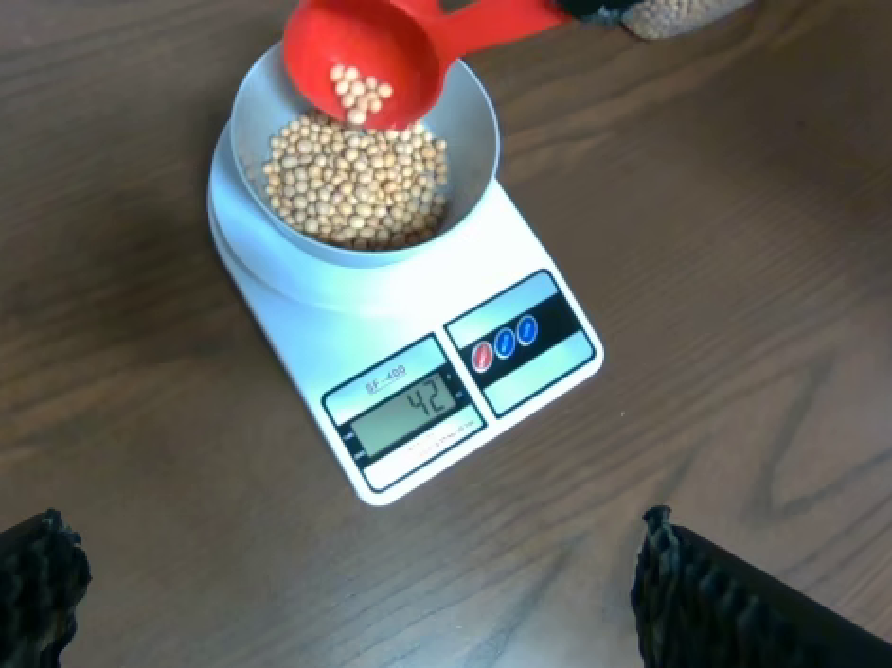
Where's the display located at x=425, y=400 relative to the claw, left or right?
right

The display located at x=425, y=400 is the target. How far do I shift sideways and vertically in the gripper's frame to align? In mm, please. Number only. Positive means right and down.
(31, 92)

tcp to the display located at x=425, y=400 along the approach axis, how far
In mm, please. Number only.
195

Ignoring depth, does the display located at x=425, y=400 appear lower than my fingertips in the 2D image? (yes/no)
No.

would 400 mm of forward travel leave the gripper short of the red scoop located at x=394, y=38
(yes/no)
No.

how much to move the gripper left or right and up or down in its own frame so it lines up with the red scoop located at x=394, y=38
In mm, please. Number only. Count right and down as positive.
(12, -73)

